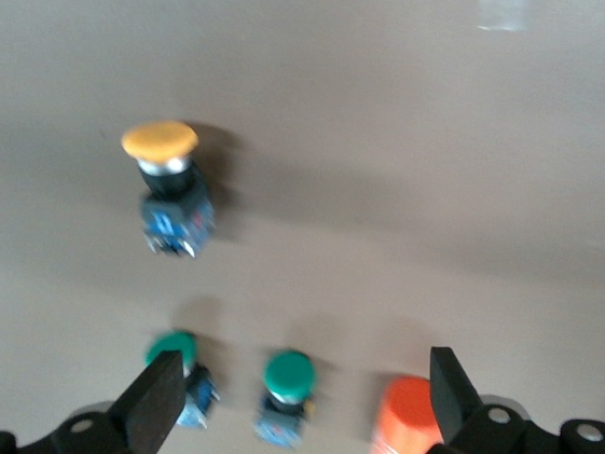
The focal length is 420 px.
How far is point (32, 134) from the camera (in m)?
0.28
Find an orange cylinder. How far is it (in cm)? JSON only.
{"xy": [408, 429], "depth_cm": 28.4}
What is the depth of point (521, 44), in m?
0.21
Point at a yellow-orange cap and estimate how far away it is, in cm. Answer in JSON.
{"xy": [157, 141], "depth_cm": 23.4}
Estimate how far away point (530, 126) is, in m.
0.23
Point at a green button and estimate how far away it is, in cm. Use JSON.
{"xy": [290, 372], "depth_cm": 31.2}
